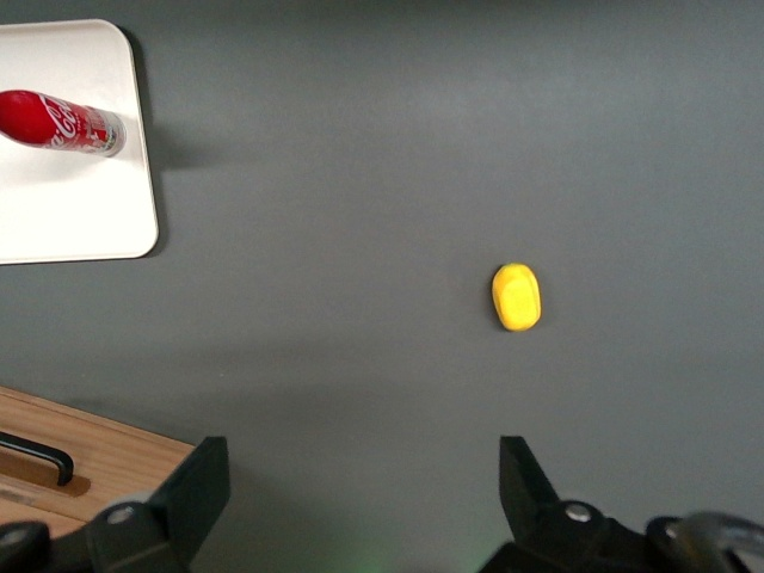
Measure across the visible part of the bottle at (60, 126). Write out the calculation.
Physical span: about 4.8 cm
Opposite edges: (56, 148), (65, 101)
Apparent span = sqrt((65 - 56)^2 + (148 - 101)^2) = 48 px
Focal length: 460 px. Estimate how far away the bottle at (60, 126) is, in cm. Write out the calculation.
Depth = focal length * physical span / apparent span = 460 * 4.8 / 48 = 46.0 cm
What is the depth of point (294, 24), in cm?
51.1
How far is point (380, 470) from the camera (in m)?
0.616
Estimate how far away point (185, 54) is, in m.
0.520
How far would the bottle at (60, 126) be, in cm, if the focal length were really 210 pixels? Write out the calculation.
Depth = focal length * physical span / apparent span = 210 * 4.8 / 48 = 21.0 cm
